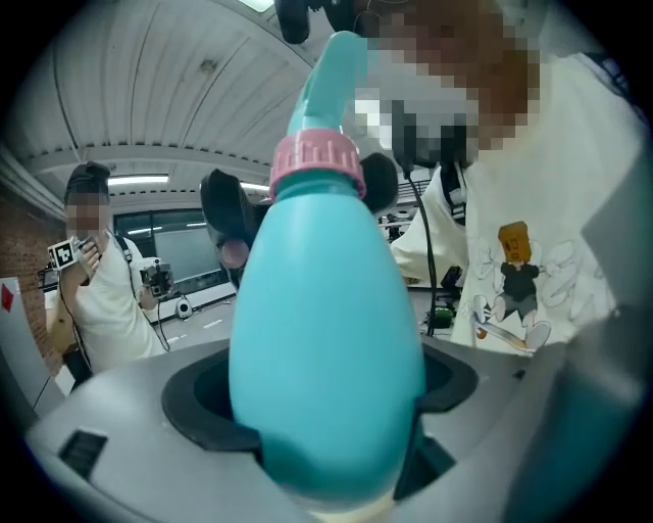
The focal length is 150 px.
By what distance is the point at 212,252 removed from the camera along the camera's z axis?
3.883 meters
